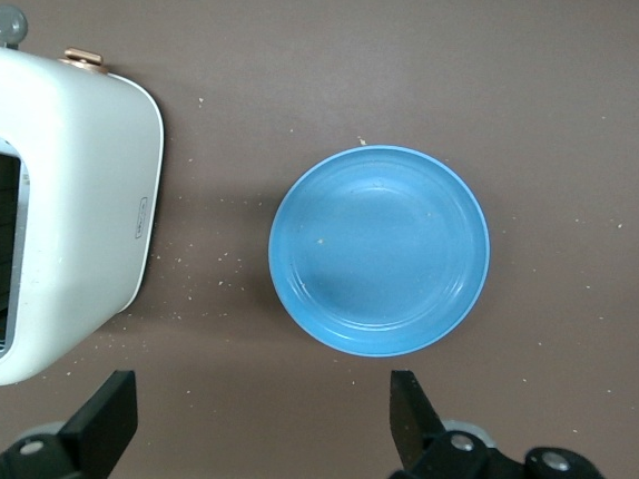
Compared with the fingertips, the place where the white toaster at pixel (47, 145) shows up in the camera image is higher.
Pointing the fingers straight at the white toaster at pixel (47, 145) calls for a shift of 14 cm left and 10 cm up.
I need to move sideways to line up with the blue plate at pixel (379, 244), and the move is 9 cm right.
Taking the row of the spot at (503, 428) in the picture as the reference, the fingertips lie above it.
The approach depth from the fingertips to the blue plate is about 25 cm.
